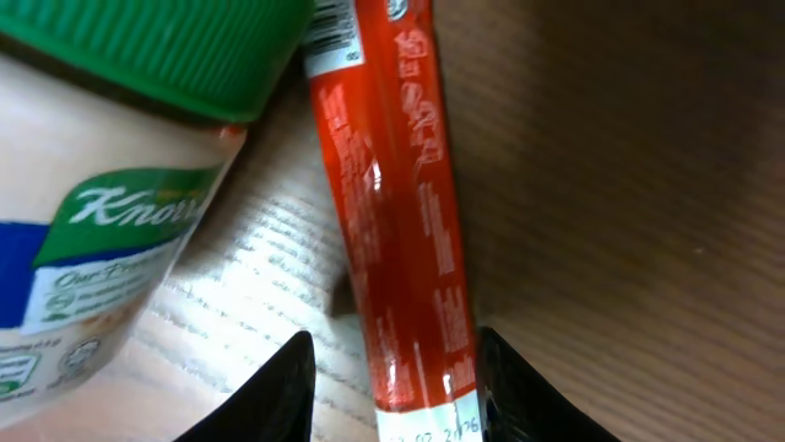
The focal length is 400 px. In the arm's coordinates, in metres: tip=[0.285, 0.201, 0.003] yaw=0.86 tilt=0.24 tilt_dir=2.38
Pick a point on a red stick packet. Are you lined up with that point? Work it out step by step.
Red stick packet: pixel (405, 221)
Where the gripper would land: (387, 357)
Offset right in the picture: about 0.004 m
Offset up in the picture: about 0.034 m
Picture right, in the arm's axes = (cos(yaw), sin(yaw)) = (cos(0.86), sin(0.86)) = (0.652, 0.758)
Picture up, in the arm's axes = (-sin(yaw), cos(yaw)) = (-0.758, 0.652)
Move = offset right * picture right + offset up * picture up = 0.004 * (0.652, 0.758) + 0.034 * (-0.758, 0.652) = (-0.023, 0.025) m
Target = tip + move = (0.285, 0.201) + (-0.023, 0.025) = (0.262, 0.226) m
Distance to move = sqrt((-0.023)^2 + 0.025^2) = 0.034 m
Lined up (within 0.02 m)? 0.034 >= 0.02, so no
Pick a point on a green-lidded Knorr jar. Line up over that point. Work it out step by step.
Green-lidded Knorr jar: pixel (111, 246)
Where the gripper would land: (387, 357)
Offset right in the picture: about -0.038 m
Offset up in the picture: about 0.038 m
Picture right, in the arm's axes = (cos(yaw), sin(yaw)) = (cos(0.86), sin(0.86)) = (0.652, 0.758)
Picture up, in the arm's axes = (-sin(yaw), cos(yaw)) = (-0.758, 0.652)
Move = offset right * picture right + offset up * picture up = -0.038 * (0.652, 0.758) + 0.038 * (-0.758, 0.652) = (-0.054, -0.004) m
Target = tip + move = (0.285, 0.201) + (-0.054, -0.004) = (0.231, 0.197) m
Distance to move = sqrt((-0.054)^2 + (-0.004)^2) = 0.054 m
Lined up before moving (within 0.02 m)? 0.054 >= 0.02, so no
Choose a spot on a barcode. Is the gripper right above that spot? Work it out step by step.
Barcode: pixel (328, 30)
Where the gripper would land: (387, 357)
Offset right in the picture: about -0.013 m
Offset up in the picture: about 0.076 m
Picture right, in the arm's axes = (cos(yaw), sin(yaw)) = (cos(0.86), sin(0.86)) = (0.652, 0.758)
Picture up, in the arm's axes = (-sin(yaw), cos(yaw)) = (-0.758, 0.652)
Move = offset right * picture right + offset up * picture up = -0.013 * (0.652, 0.758) + 0.076 * (-0.758, 0.652) = (-0.066, 0.040) m
Target = tip + move = (0.285, 0.201) + (-0.066, 0.040) = (0.219, 0.241) m
Distance to move = sqrt((-0.066)^2 + 0.040^2) = 0.077 m
Lined up (within 0.02 m)? 0.077 >= 0.02, so no
